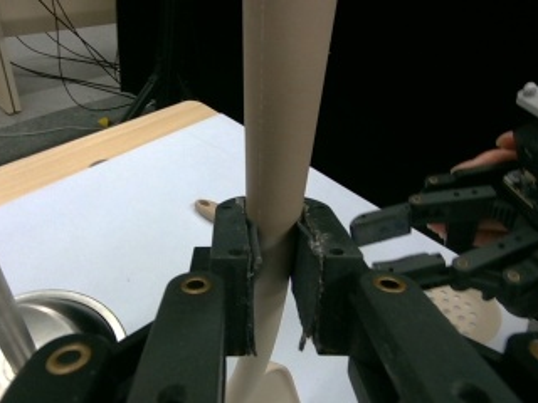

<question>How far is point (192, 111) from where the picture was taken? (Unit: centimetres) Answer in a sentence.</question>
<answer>From the lens, point (192, 111) is about 63.5 centimeters away.</answer>
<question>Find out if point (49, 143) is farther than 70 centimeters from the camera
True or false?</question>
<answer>true</answer>
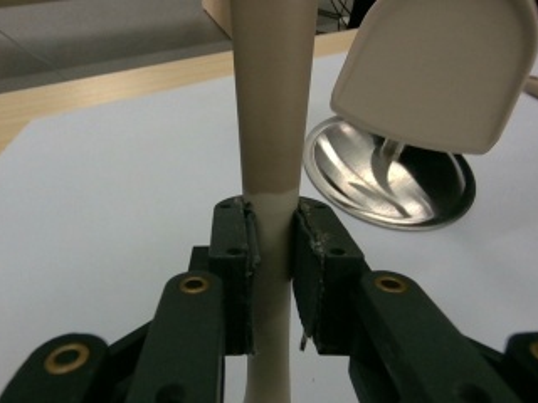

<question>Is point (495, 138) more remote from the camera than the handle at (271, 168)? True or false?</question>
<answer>true</answer>
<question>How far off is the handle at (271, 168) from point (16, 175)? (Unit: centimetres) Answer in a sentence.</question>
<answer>distance from point (16, 175) to the handle at (271, 168) is roughly 27.7 centimeters</answer>
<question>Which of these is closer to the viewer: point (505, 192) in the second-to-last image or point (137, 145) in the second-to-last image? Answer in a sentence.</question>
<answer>Between point (505, 192) in the second-to-last image and point (137, 145) in the second-to-last image, the one that comes first in depth is point (505, 192) in the second-to-last image.</answer>
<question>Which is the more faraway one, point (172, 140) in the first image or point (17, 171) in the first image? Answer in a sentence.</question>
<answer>Comparing how far point (172, 140) in the first image and point (17, 171) in the first image are from the camera, the farther is point (172, 140) in the first image.</answer>
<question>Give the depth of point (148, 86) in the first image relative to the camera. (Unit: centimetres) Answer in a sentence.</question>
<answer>The distance between the lens and point (148, 86) in the first image is 142.9 centimeters.</answer>
